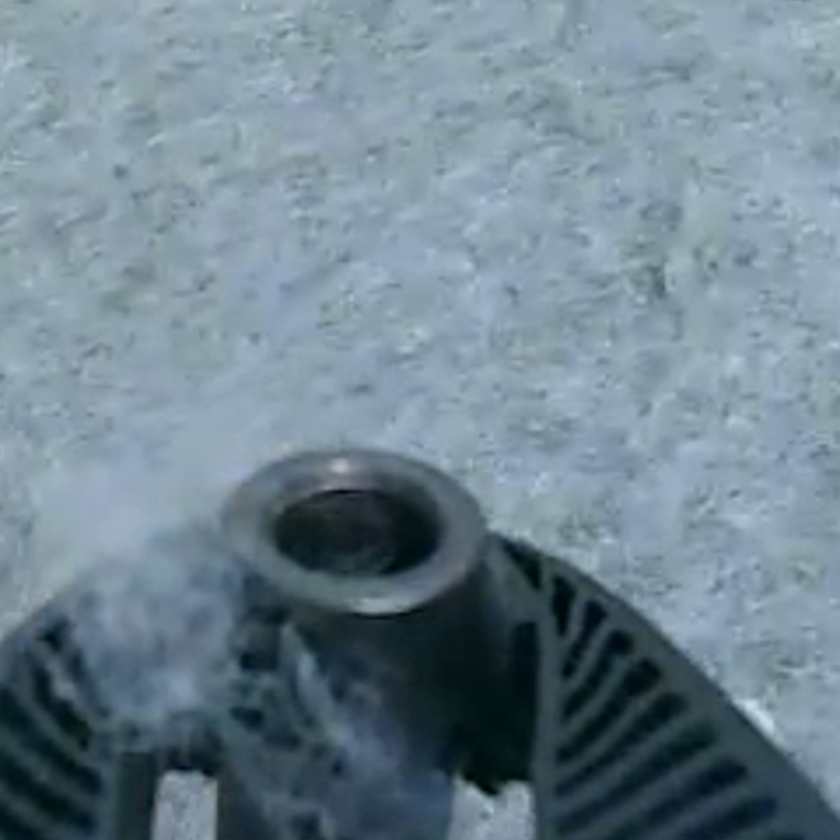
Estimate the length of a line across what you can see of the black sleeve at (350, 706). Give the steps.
Actual span: about 2.9 cm
Opposite edges: (210, 513), (447, 839)
Span in pixels = sqrt((447 - 210)^2 + (839 - 513)^2) = 403 px
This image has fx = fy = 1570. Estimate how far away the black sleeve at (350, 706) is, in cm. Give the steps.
Distance from the camera = focal length * actual span / span in pixels = 1570 * 2.9 / 403 = 11.3 cm
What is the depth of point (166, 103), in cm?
33.5
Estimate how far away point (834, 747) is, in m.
0.207
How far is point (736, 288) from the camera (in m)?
0.264
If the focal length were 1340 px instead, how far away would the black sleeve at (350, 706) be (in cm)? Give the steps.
Distance from the camera = focal length * actual span / span in pixels = 1340 * 2.9 / 403 = 9.6 cm
